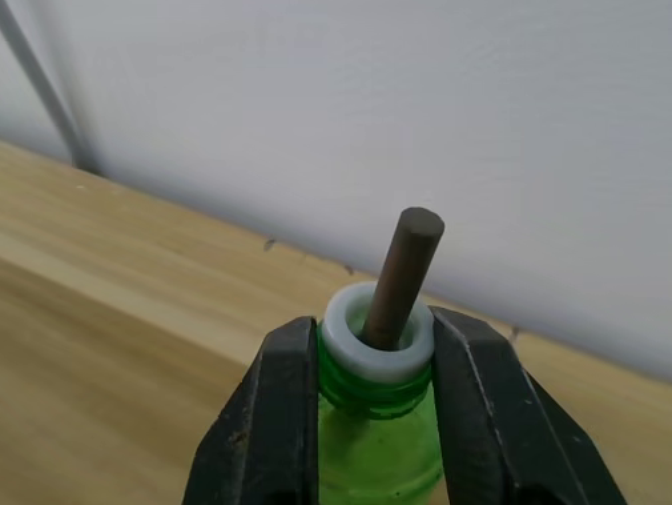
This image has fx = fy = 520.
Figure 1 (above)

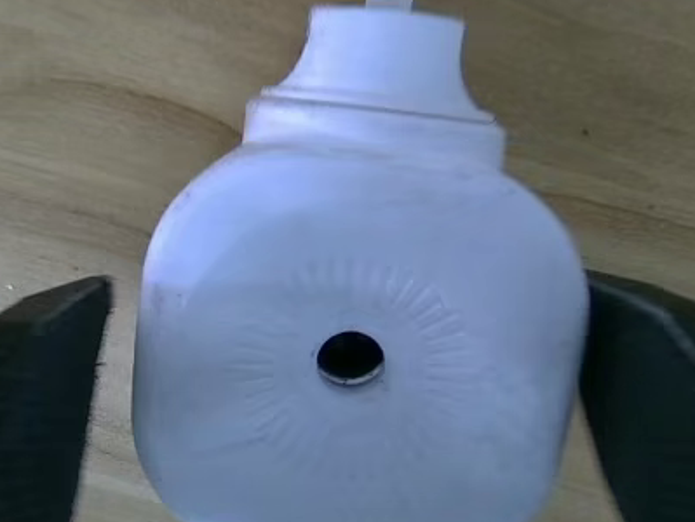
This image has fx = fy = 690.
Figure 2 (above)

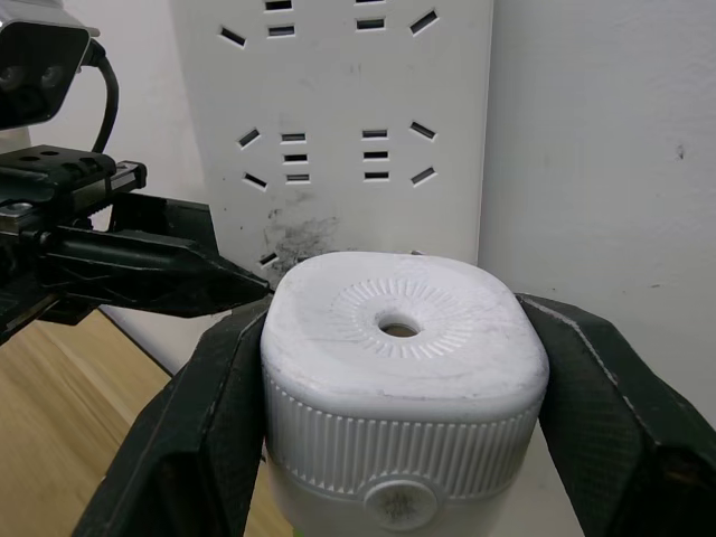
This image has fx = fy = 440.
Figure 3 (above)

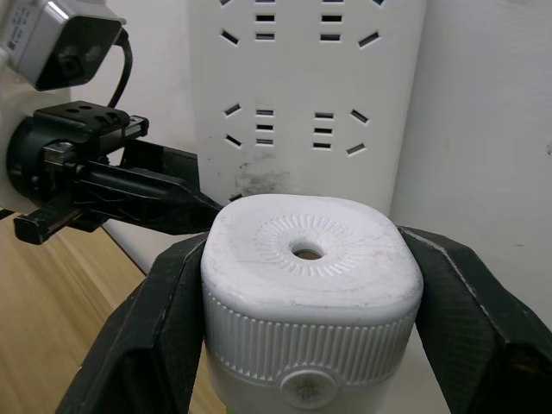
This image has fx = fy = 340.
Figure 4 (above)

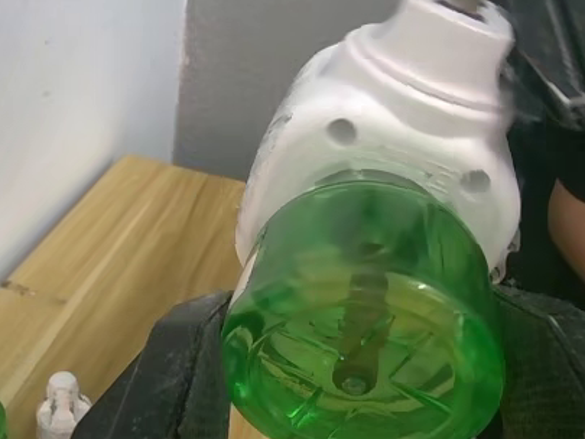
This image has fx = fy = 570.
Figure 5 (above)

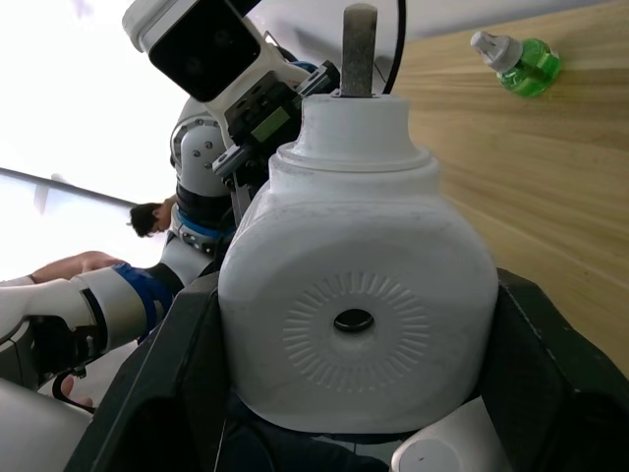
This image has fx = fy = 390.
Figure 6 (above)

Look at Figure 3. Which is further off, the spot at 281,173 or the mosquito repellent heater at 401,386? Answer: the spot at 281,173
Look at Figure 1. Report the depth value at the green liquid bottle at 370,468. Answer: about 0.09 m
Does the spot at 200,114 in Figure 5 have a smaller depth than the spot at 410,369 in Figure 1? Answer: no
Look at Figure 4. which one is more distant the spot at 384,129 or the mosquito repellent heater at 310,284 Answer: the spot at 384,129
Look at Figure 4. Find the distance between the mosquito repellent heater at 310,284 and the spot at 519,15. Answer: about 0.13 m
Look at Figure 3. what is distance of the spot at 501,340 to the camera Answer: about 0.08 m
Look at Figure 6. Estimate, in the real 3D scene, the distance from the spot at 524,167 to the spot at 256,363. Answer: about 0.33 m
